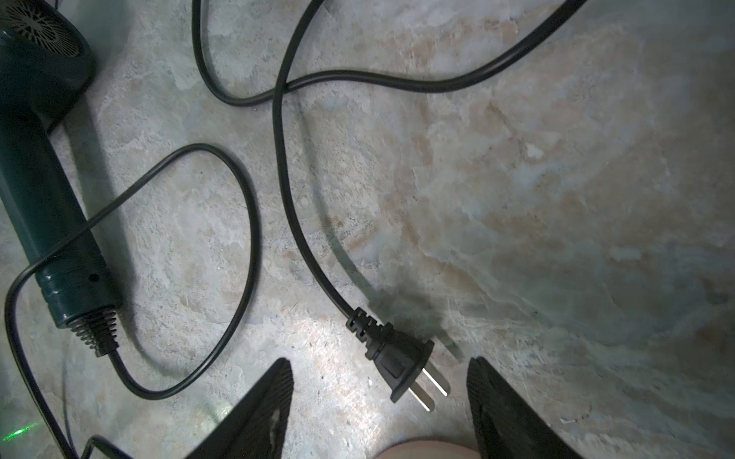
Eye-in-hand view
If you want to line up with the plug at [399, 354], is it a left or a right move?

right

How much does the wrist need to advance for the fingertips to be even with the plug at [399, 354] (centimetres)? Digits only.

1.6

